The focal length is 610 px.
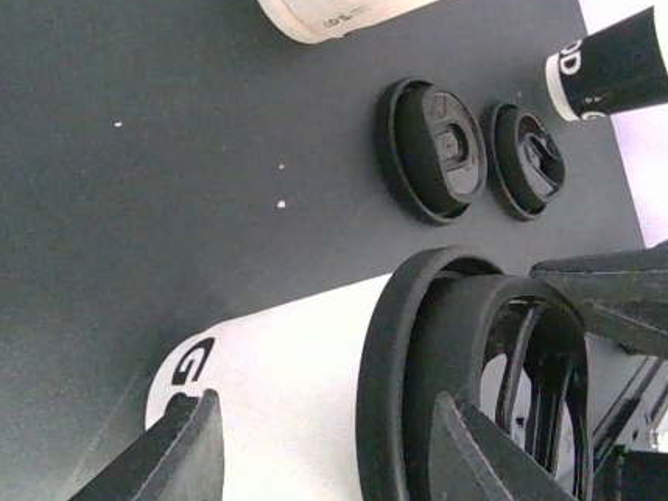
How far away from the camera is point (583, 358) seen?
0.165m

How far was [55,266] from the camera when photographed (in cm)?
19.1

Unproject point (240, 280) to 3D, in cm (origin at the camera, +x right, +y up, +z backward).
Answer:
(-3.7, -1.2, -24.5)

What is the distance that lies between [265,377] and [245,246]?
103mm

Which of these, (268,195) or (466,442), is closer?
(466,442)

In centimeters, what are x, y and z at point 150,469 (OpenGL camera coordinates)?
(-2.0, -2.4, -6.8)

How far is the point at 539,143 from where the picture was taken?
0.440 meters

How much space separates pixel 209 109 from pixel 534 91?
0.341 meters

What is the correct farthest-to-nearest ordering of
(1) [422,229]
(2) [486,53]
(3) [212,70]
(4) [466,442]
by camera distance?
(2) [486,53] → (1) [422,229] → (3) [212,70] → (4) [466,442]

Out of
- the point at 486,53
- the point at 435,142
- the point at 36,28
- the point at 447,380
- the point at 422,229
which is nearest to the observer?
the point at 447,380

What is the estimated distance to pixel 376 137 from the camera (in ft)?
1.075

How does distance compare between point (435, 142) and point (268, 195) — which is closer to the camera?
point (268, 195)

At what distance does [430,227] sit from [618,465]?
0.245m

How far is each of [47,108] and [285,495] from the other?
0.143 metres

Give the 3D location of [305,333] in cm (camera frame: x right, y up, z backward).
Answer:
(-0.7, -2.1, -15.5)

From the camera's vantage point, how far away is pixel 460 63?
413mm

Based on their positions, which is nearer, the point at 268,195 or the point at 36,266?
the point at 36,266

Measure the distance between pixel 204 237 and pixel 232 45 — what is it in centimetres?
8.8

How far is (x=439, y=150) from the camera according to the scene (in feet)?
1.100

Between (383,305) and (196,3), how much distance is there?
0.177m

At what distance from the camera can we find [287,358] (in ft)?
0.503

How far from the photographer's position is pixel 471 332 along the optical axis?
0.127m

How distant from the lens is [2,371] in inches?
6.91
